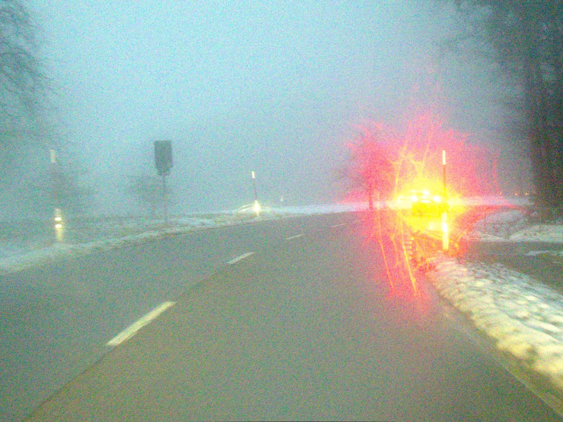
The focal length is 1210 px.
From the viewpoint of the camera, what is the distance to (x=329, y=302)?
1602 cm

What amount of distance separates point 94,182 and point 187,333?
51.0ft

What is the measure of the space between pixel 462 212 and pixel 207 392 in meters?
17.6

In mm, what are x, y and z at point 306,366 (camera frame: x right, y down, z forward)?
(212, 1322, 10331)

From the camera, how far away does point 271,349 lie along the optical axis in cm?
1144

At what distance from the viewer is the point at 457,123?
85.0 ft

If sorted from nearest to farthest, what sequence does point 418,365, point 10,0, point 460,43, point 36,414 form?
point 36,414 < point 418,365 < point 10,0 < point 460,43

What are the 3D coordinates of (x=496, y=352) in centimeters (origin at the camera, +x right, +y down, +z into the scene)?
(202, 131, 1127)

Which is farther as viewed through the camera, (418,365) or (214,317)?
(214,317)

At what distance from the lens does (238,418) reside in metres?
8.02

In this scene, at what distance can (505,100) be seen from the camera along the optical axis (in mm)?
41623

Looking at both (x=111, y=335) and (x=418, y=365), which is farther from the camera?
(x=111, y=335)

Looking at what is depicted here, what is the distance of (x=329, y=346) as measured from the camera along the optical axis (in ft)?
38.0

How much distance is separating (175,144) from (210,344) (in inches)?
1102

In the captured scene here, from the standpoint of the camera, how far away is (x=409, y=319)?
14.1m

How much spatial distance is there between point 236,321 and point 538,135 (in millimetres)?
27400

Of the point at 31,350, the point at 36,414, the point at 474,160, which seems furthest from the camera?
the point at 474,160

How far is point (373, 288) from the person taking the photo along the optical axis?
1819 centimetres

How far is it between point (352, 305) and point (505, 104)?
26.7m

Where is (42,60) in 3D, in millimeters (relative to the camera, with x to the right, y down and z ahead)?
(-7790, -4872, 39284)

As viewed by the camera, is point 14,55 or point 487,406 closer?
point 487,406

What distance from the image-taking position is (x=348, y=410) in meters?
8.35

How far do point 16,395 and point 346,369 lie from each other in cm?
287
